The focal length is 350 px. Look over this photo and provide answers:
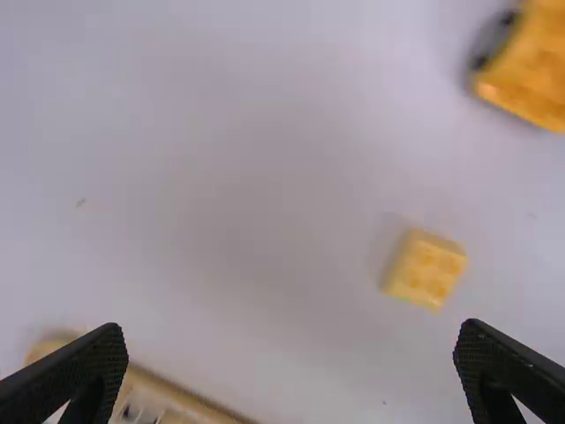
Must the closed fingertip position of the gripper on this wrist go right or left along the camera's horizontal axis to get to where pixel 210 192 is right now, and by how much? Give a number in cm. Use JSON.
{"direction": "left", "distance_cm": 5.2}

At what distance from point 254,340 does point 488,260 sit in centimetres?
16.9

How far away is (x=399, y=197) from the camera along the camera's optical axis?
0.663 feet

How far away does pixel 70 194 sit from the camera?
9.54 inches

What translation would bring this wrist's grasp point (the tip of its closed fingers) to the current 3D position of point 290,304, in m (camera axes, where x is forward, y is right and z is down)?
(0.147, -0.001, 0.028)

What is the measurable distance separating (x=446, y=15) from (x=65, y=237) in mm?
284

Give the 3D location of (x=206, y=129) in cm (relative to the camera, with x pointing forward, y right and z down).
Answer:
(20.8, -5.1, -5.2)

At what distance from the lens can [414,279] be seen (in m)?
0.206

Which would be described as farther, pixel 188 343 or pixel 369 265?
pixel 188 343

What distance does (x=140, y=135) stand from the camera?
21.7 centimetres

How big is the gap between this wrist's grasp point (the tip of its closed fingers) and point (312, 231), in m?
0.128

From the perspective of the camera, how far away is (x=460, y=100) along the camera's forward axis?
0.587ft

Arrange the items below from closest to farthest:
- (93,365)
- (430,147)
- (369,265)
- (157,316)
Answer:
(93,365) → (430,147) → (369,265) → (157,316)

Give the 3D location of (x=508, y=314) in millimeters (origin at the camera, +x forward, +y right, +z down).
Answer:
(216, 139, 62)

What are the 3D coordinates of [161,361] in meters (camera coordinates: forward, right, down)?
(0.283, -0.106, 0.121)

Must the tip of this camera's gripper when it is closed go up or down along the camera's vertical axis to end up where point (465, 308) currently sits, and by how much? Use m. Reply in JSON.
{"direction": "down", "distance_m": 0.025}

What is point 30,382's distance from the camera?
2.45 inches

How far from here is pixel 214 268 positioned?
242 mm

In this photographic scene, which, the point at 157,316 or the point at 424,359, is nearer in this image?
the point at 424,359

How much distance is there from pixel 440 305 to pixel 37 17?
301 mm

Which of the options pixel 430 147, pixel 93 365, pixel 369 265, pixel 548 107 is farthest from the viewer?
pixel 369 265

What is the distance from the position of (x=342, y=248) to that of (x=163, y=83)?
0.148 meters

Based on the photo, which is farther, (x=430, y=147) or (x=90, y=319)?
(x=90, y=319)

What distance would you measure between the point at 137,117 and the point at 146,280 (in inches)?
4.65

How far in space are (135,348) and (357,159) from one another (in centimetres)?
23.5

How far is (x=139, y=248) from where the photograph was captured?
0.812ft

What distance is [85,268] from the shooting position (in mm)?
263
